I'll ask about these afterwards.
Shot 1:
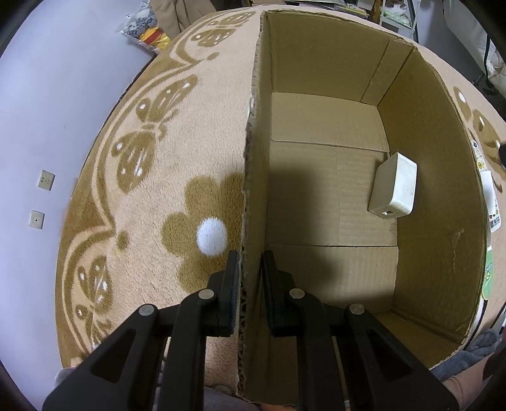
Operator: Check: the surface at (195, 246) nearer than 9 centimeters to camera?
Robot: Nope
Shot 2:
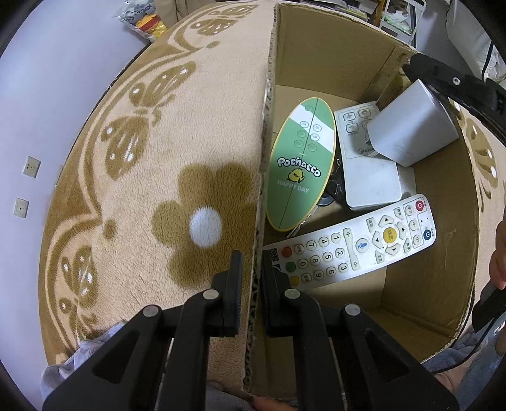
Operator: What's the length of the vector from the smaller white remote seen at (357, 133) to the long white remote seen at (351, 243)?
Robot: roughly 9.8 centimeters
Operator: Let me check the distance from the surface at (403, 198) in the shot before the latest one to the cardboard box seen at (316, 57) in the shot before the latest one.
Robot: It's about 14.7 centimeters.
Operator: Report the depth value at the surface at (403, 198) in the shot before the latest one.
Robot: The surface at (403, 198) in the shot before the latest one sits about 11.8 centimeters away.
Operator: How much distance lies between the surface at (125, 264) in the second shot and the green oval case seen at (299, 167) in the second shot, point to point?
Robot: 19.4 centimeters or so.
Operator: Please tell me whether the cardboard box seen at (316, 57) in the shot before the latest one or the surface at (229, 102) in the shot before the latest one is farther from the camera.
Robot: The surface at (229, 102) in the shot before the latest one is further.
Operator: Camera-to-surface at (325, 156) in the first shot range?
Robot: That's 17.4 centimeters.
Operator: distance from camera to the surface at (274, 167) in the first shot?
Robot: Somewhere near 17.7 centimeters.
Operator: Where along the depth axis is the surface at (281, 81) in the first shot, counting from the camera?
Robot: About 17.6 centimeters.
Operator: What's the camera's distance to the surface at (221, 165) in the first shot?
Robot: It's roughly 19.4 centimeters from the lens.
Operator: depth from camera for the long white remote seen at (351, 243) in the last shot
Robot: 12.4 centimeters, roughly.
